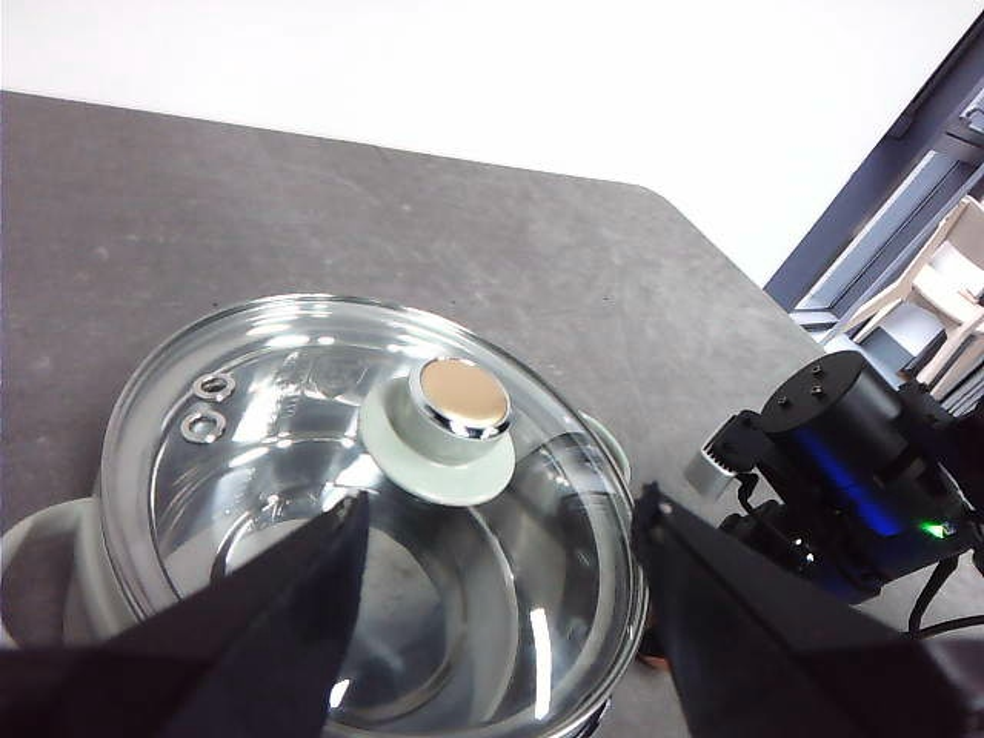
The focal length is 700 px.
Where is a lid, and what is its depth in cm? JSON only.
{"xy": [282, 406], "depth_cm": 35.5}
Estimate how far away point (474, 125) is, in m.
0.924
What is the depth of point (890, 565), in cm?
36.5
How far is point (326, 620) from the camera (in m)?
0.106
